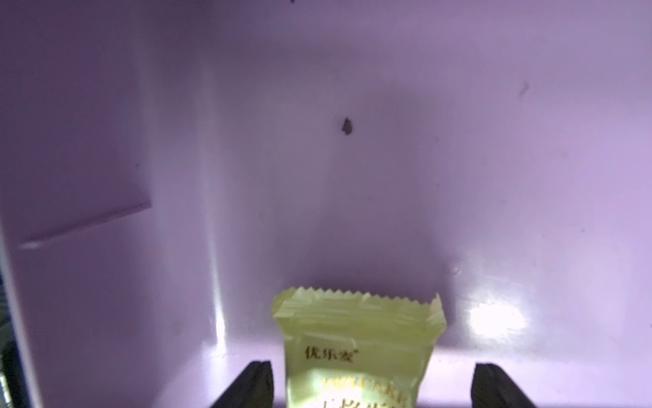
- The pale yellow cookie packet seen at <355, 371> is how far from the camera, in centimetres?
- ~10.0 cm
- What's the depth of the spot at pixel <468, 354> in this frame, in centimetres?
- ~11.1 cm
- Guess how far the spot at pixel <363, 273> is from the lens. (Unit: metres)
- ~0.116 m
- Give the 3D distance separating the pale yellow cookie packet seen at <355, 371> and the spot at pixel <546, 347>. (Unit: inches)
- ~2.8 in
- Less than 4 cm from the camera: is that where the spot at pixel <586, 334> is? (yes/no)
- no
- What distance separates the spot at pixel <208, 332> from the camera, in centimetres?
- ~13.1 cm
